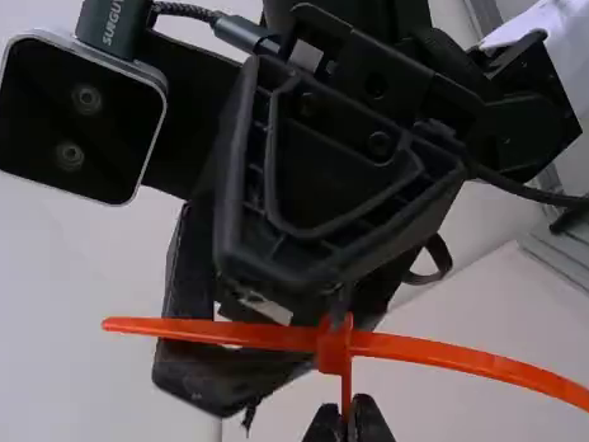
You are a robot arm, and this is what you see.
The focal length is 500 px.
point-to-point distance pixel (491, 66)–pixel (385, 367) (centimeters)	69.1
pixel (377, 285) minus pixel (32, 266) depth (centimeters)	-59.3
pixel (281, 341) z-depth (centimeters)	9.7
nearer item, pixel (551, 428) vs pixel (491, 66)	pixel (491, 66)
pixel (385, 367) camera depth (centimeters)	84.2
